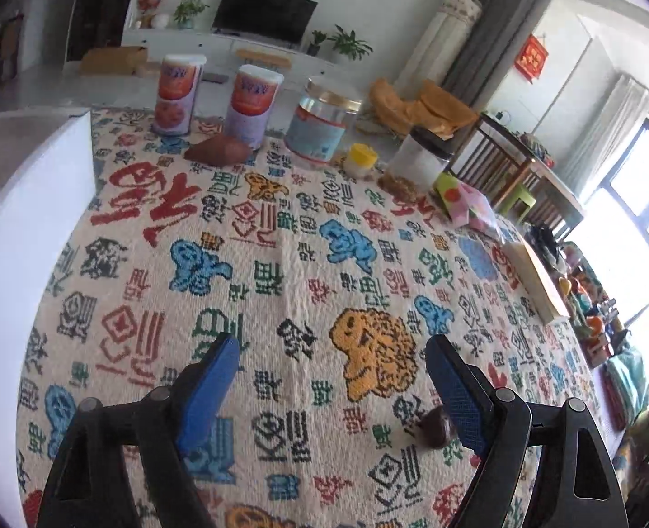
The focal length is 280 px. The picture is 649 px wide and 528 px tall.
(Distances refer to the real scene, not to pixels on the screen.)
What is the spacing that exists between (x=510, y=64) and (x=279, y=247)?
2577mm

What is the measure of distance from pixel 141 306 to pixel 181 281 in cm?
4.3

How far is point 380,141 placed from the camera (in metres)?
1.97

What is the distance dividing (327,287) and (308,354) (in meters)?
0.08

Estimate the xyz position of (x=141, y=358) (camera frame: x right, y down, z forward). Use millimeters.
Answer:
(-133, 68, 162)

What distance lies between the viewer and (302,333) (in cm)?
23.0

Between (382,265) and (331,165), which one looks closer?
(382,265)

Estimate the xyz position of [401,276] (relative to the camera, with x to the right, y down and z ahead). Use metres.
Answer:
(0.092, 0.015, 0.325)

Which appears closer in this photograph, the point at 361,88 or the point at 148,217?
the point at 148,217

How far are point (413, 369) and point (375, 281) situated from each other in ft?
0.34

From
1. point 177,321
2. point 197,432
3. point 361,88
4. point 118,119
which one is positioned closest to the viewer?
point 197,432

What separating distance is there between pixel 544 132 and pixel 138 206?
10.772 feet

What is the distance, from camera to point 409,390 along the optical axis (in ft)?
0.75

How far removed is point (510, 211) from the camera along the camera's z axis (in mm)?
1818

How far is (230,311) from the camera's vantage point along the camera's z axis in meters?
0.22

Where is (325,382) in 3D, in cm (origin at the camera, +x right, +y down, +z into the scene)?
(0.0, 9.4, 20.8)

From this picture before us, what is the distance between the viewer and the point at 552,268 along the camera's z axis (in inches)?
26.91

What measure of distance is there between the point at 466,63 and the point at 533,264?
2.47 metres

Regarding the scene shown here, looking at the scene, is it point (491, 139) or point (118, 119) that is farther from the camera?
point (491, 139)

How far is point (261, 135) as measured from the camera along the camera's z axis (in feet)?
1.21

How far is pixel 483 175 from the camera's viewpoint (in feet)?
6.19

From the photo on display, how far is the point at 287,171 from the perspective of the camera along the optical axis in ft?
1.24

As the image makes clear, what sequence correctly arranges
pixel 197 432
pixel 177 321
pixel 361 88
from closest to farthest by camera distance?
pixel 197 432, pixel 177 321, pixel 361 88
